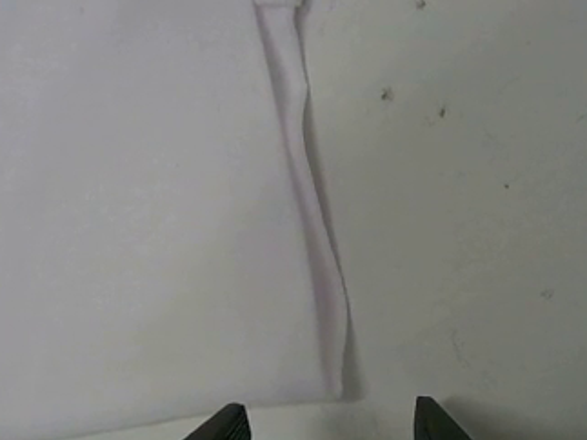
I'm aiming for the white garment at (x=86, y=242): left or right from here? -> left
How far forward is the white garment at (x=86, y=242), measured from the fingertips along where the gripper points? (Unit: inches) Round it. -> 4
